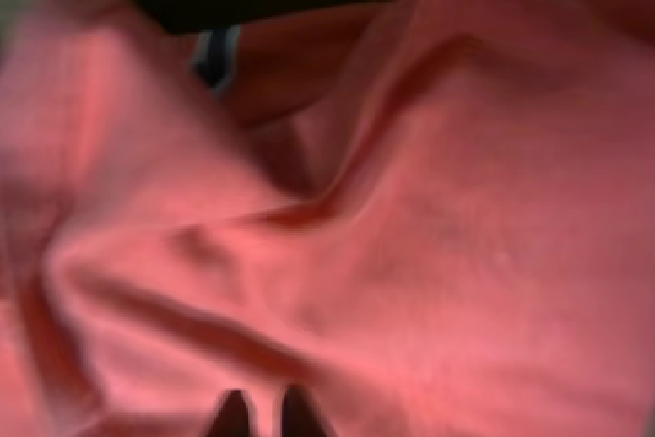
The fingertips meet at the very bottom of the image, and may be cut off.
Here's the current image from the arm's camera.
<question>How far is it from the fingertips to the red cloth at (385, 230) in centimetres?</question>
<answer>6.9 cm</answer>
